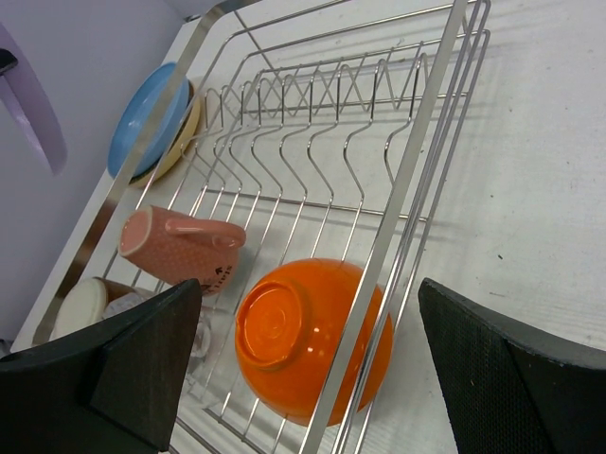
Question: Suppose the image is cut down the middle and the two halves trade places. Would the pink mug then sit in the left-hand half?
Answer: No.

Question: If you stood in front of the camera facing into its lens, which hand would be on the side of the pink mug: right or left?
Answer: Right.

